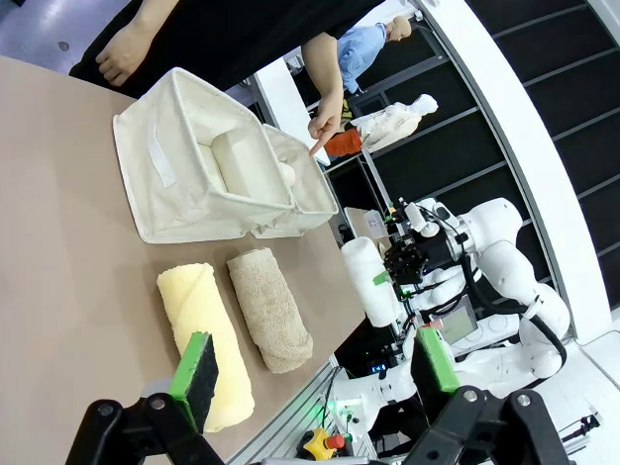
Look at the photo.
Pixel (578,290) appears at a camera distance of 3.2 metres.
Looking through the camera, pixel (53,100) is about 0.4 metres away.
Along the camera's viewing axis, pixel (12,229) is 0.3 metres out.
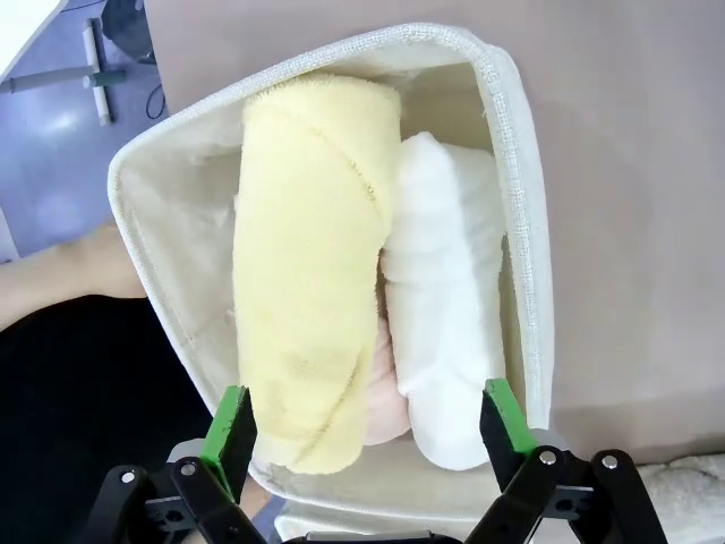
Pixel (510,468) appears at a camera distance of 0.1 metres.
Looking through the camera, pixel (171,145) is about 0.2 metres away.
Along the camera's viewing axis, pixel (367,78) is 0.2 metres out.
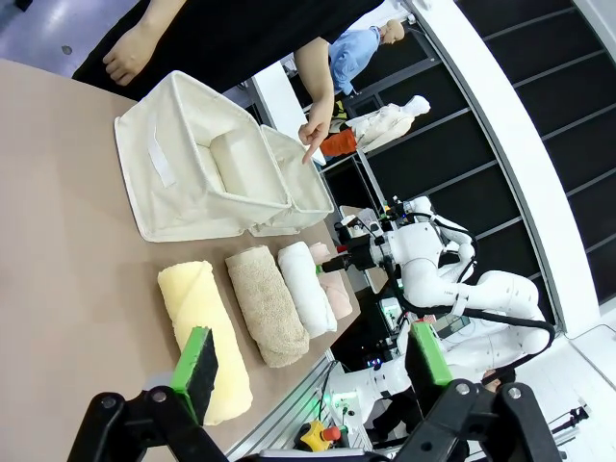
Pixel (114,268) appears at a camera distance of 0.4 metres.
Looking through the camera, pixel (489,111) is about 3.5 metres away.
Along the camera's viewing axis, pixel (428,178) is 4.1 metres out.
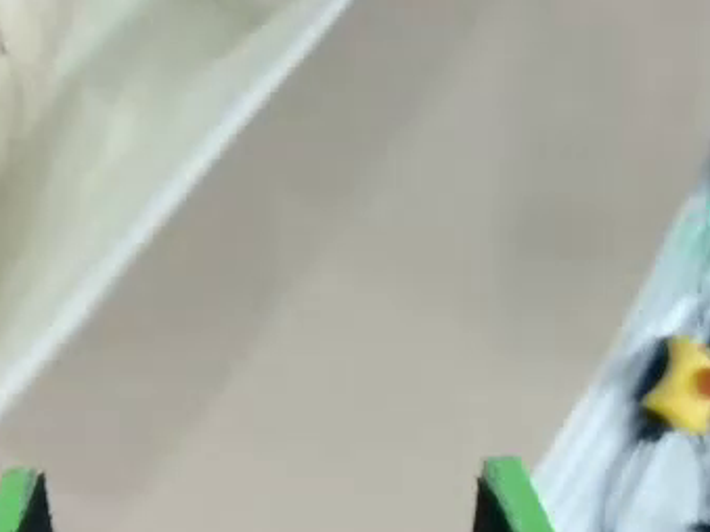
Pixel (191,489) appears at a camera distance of 0.4 metres.
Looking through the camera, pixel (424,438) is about 0.5 metres away.
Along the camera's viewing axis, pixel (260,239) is 0.4 metres out.
